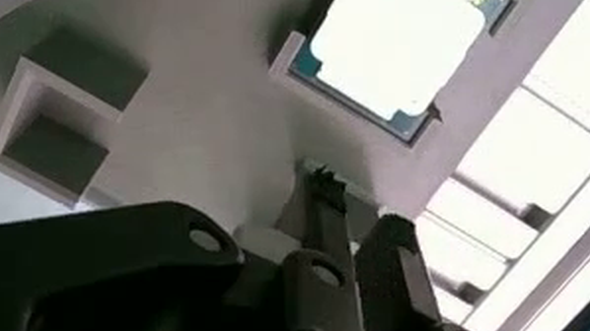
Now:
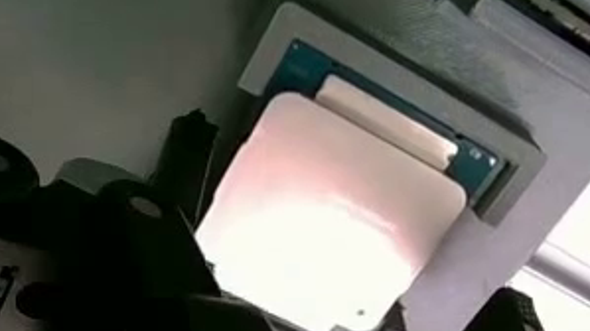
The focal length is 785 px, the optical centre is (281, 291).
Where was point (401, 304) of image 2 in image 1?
[438, 107]
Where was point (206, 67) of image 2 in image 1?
out of view
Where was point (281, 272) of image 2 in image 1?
[364, 68]
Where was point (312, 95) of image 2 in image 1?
out of view
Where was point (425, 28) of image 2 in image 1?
out of view
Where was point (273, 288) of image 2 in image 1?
[358, 80]
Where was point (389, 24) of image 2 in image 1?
out of view
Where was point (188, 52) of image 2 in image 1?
out of view
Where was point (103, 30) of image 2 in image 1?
out of view
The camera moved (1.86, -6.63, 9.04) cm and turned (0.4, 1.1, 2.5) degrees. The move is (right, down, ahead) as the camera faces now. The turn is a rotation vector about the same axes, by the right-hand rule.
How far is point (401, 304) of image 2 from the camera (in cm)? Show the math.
Same point in image 1: (438, 107)
Lens distortion: small
Corrected for the turn = (438, 107) rotated by (-0.4, -1.1, -2.5) degrees = (414, 107)
Shift in y = 107 - 304 = -197 px
Pixels from centre = 107 - 291 = -184 px
Depth = (focal length * move down - pixels from centre * move ahead) / shift = (785 * (-6.63) - (-184) * 9.04) / (-197) = (-5204.55 - (-1663.36)) / (-197) = -3541.19 / (-197) = 18.0 cm
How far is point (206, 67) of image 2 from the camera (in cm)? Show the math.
Same point in image 1: out of view, so can't triangulate
Estimated depth ≈ 15.1 cm
